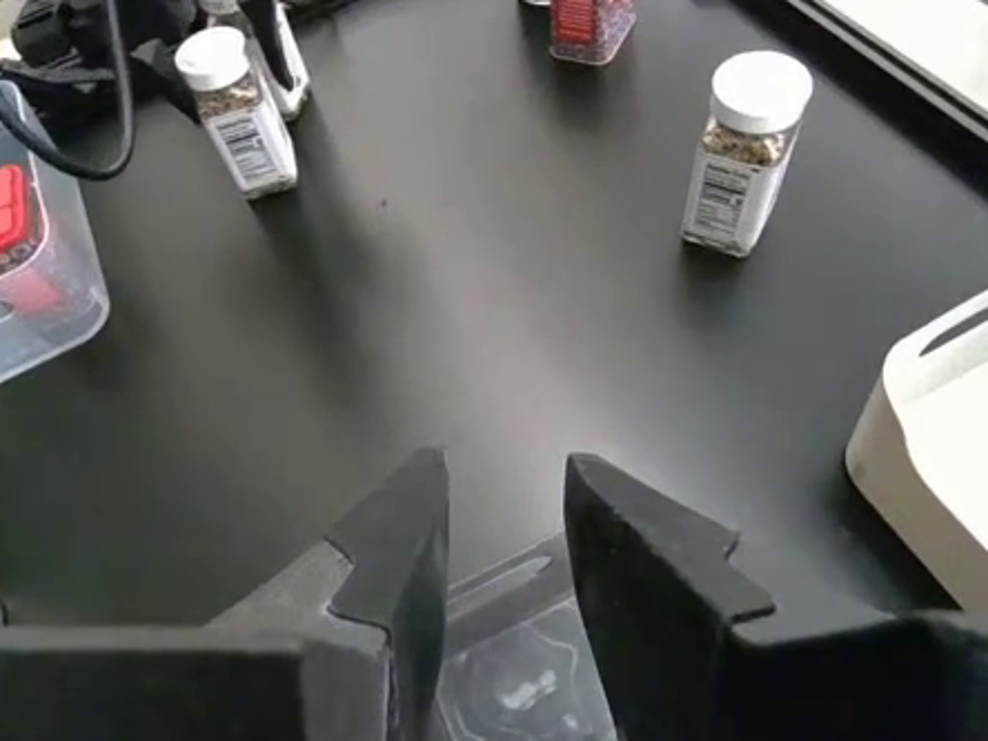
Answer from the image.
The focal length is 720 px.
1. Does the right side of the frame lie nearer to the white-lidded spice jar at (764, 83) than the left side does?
Yes
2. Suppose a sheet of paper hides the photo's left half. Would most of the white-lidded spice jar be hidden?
No
